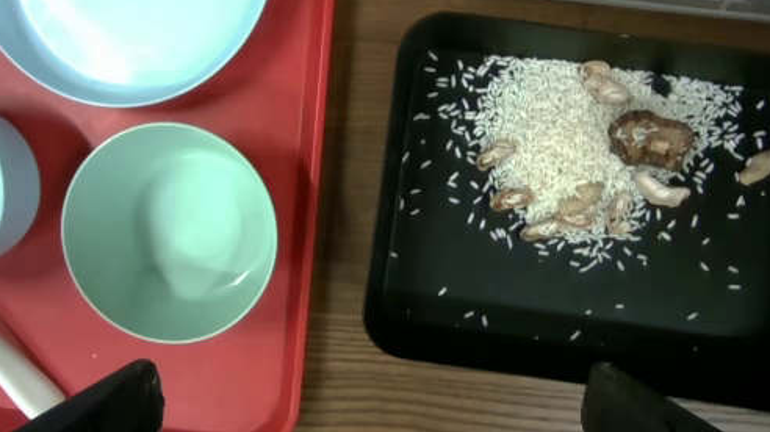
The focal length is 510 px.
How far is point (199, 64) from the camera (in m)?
0.30
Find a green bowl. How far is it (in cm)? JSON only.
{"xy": [168, 212], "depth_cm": 31.5}
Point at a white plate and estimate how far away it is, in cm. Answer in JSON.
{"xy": [119, 0], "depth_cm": 30.5}
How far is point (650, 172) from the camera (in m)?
0.29
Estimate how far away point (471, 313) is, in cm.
31.0
